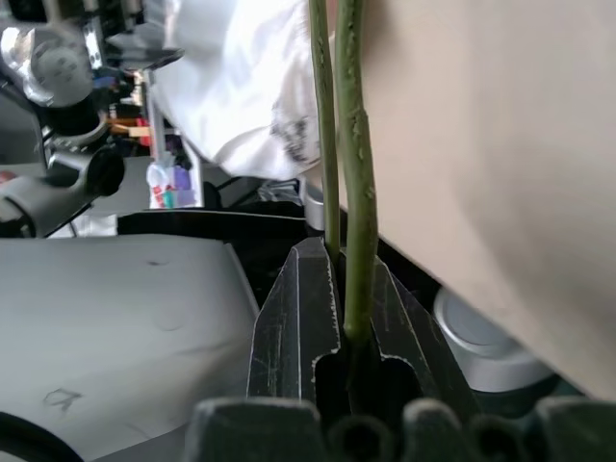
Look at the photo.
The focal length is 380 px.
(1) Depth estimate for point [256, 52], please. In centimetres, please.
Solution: ~22.4 centimetres
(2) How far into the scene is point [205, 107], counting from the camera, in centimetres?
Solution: ~29.8 centimetres
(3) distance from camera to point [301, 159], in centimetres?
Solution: ~21.0 centimetres
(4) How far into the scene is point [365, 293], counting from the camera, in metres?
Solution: ~0.062 metres
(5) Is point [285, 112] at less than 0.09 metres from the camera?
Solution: no
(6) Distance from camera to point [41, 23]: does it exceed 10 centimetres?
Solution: yes
